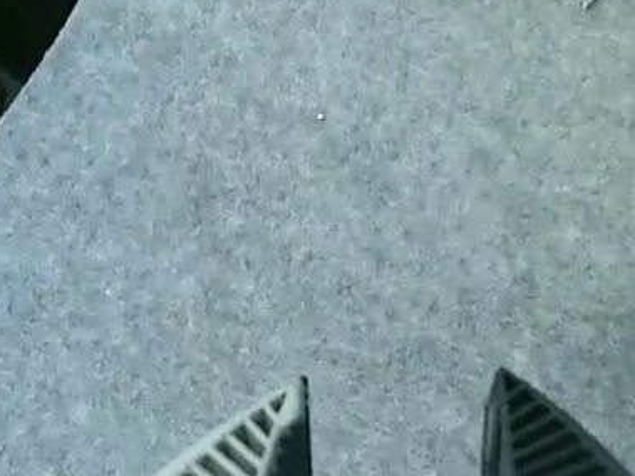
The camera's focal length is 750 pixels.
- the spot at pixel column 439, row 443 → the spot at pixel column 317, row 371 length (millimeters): 49
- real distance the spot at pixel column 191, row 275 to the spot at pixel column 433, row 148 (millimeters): 99
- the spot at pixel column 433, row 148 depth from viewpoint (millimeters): 265
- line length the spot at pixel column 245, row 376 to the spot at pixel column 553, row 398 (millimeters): 106
